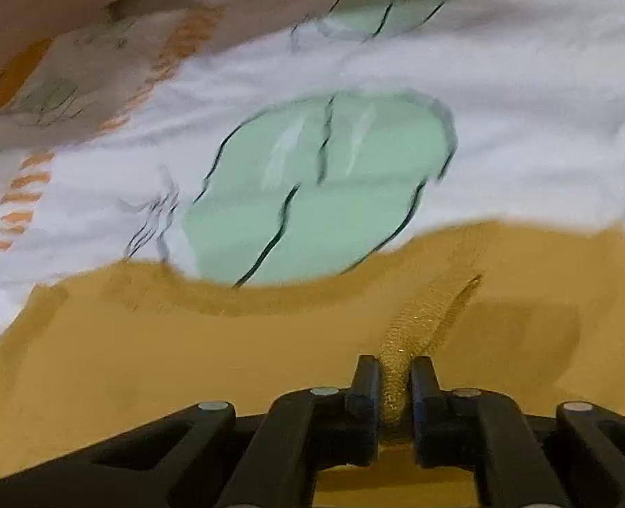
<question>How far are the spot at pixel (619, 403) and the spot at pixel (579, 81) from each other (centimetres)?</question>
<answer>The spot at pixel (619, 403) and the spot at pixel (579, 81) are 29.5 cm apart.</answer>
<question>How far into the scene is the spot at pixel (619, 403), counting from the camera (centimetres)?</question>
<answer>Relative to the camera, the spot at pixel (619, 403) sits at a depth of 16.0 cm.</answer>
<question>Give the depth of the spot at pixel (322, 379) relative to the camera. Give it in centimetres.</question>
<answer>The spot at pixel (322, 379) sits 23.0 cm from the camera.</answer>
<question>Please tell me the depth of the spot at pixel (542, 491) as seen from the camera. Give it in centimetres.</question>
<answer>Relative to the camera, the spot at pixel (542, 491) sits at a depth of 5.8 cm.</answer>
